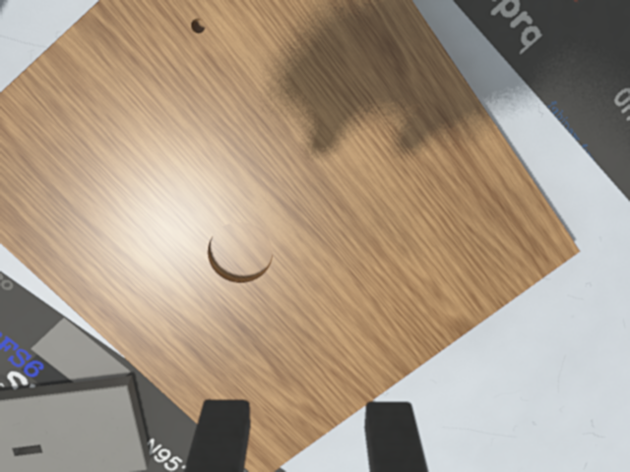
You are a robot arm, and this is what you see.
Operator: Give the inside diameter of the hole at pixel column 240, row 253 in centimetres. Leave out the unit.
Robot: 2.9
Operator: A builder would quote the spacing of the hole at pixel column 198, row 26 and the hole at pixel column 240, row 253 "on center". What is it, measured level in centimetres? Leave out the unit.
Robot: 9.6
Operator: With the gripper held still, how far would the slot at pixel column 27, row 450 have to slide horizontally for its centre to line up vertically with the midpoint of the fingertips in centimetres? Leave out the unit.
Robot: 17.3
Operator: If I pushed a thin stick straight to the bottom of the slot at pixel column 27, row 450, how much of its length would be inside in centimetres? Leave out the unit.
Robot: 0.6
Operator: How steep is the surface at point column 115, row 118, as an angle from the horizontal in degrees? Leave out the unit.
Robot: 0
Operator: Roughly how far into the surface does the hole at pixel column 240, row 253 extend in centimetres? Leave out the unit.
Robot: 0.6
